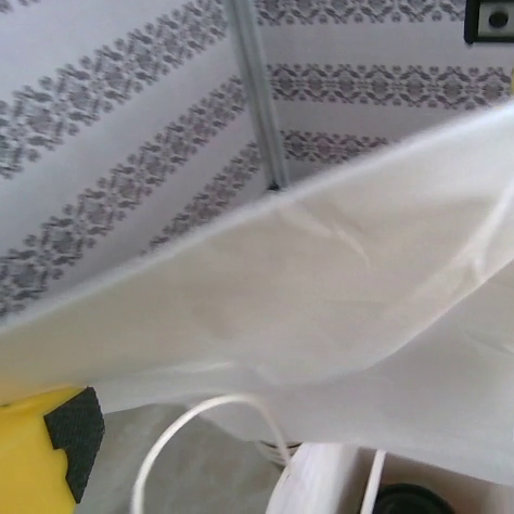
Work out how far left or right the black lid at (402, 498) is from the claw. (in centimeters) Answer: 7.5 centimetres to the right
How far does the TCP still need to travel forward to reach the level of the black lid at (402, 498) (centimeters)? Answer: roughly 14.8 centimetres
Using the camera on my hand, how far up or down is the black lid at (402, 498) from where I point (centimeters)? Answer: 24.6 centimetres down
